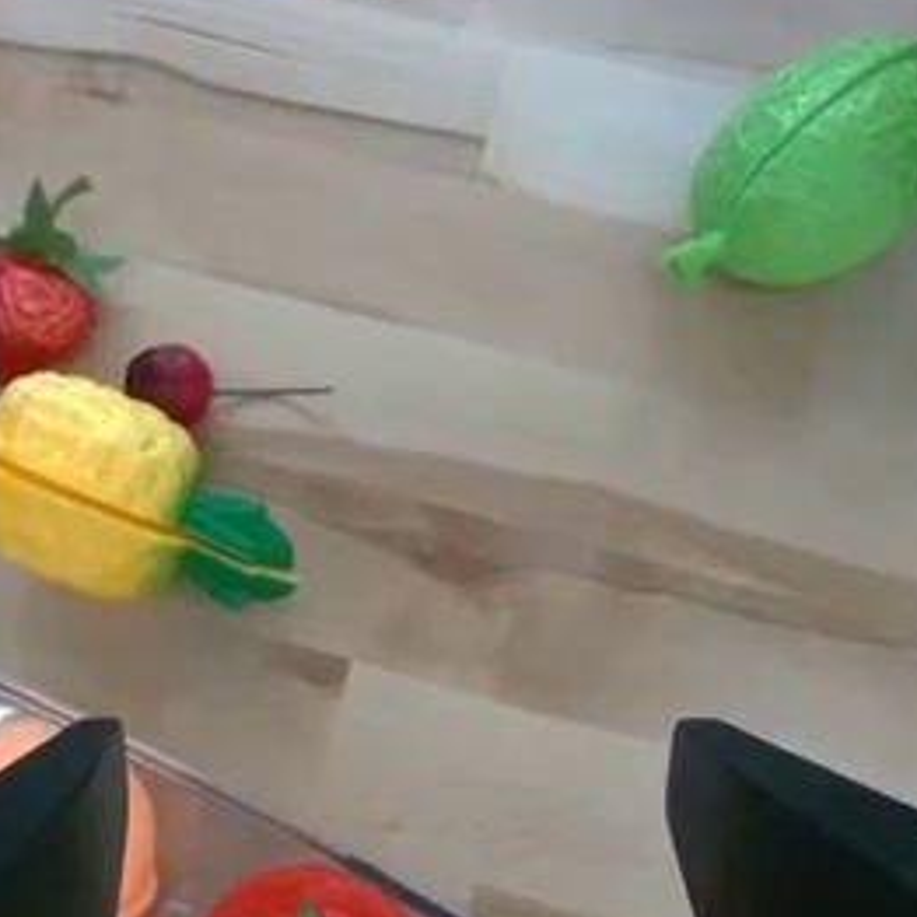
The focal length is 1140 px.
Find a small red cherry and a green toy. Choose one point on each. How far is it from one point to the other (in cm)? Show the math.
Small red cherry: pixel (166, 379), depth ≈ 28.2 cm
Green toy: pixel (827, 159), depth ≈ 25.4 cm
Difference across the image ≈ 15.9 cm
Depth difference = 28.2 - 25.4 = 2.8 cm
Straight-line distance = √(difference across the image² + depth difference²) = √(15.9² + 2.8²) = 16.1 cm
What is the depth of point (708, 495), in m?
0.29
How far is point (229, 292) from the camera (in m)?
0.30
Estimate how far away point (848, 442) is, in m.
0.29
